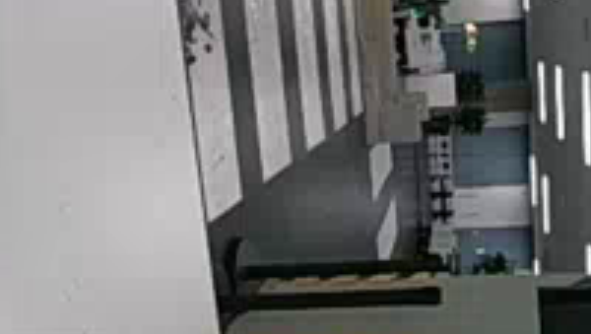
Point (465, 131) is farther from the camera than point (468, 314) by 8.91 m.
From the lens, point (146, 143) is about 0.54 m away.
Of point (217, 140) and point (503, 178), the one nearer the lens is point (217, 140).
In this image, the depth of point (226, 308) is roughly 2.47 m.
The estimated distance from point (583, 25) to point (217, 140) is 6.93 m.
